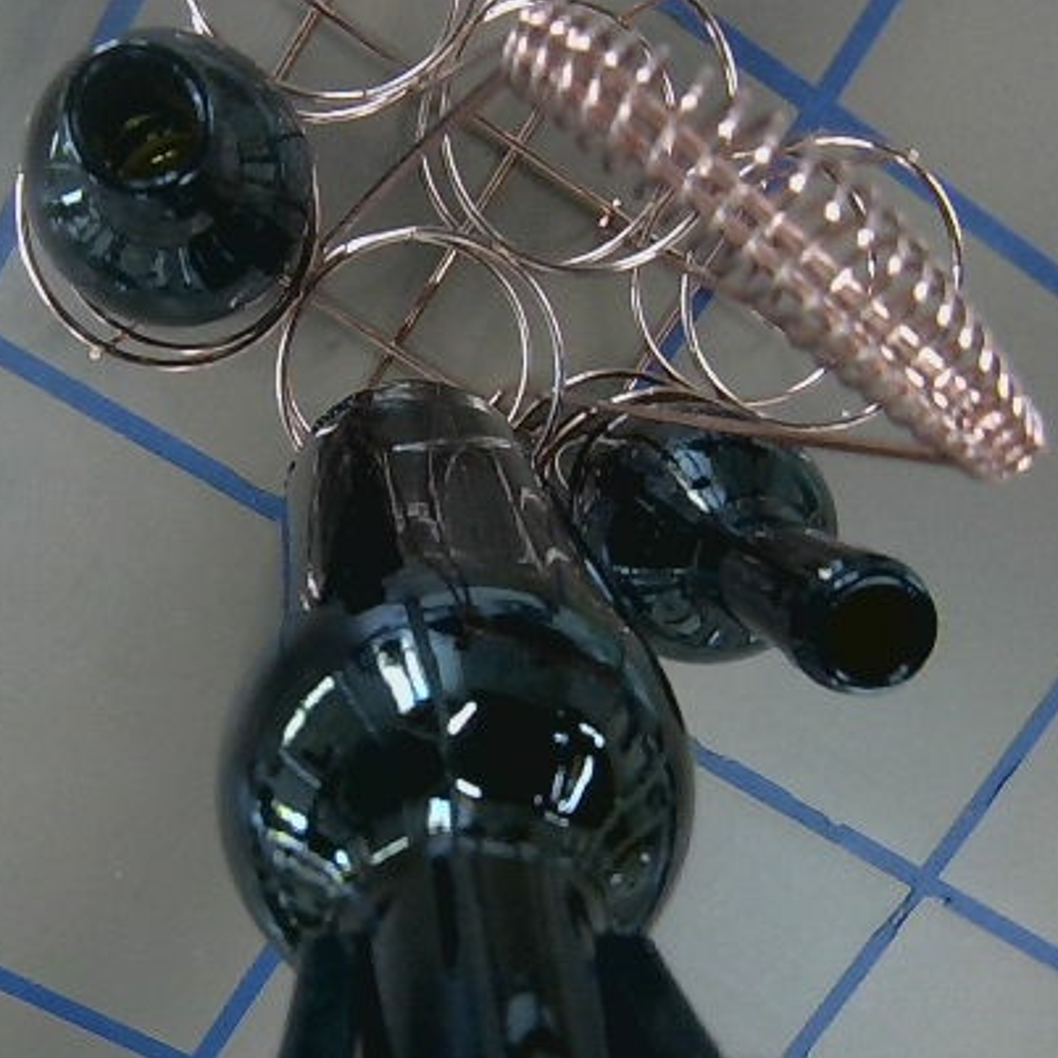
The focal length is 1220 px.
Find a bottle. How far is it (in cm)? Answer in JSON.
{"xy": [167, 161], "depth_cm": 21.0}
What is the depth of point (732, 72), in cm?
44.4
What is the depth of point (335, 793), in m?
0.169
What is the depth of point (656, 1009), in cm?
13.2
